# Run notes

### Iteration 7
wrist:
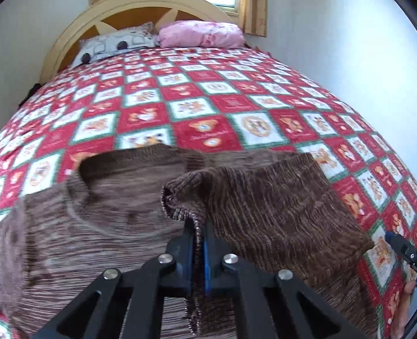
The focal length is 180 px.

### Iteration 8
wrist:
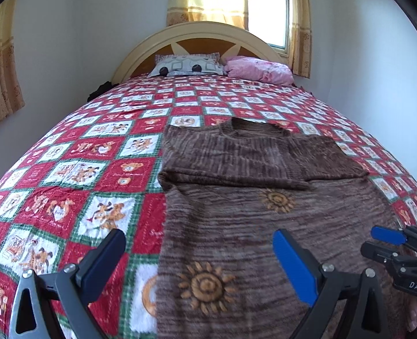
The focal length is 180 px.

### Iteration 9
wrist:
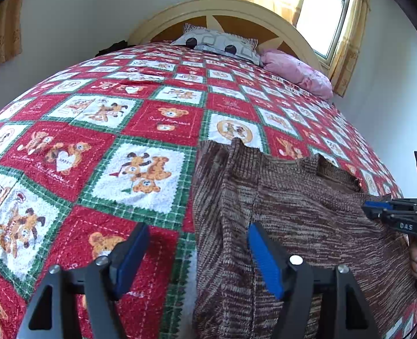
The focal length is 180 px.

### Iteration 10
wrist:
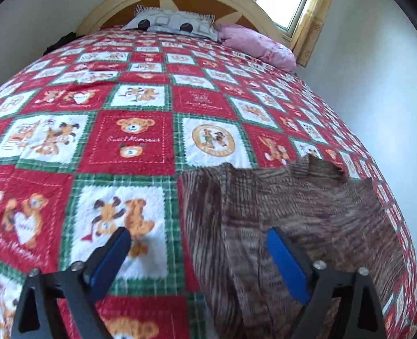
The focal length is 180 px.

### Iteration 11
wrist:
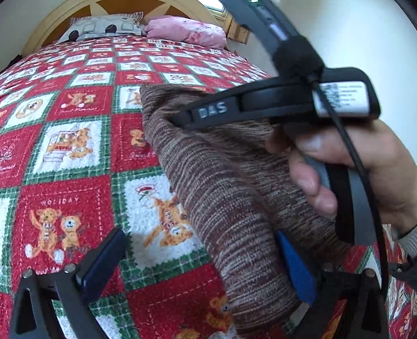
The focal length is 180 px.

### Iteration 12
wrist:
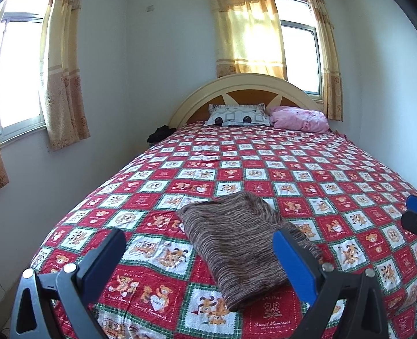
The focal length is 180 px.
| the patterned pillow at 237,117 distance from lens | 62.4 in |
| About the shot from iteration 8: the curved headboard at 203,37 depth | 52.0 in |
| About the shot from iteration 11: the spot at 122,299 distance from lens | 3.0 in |
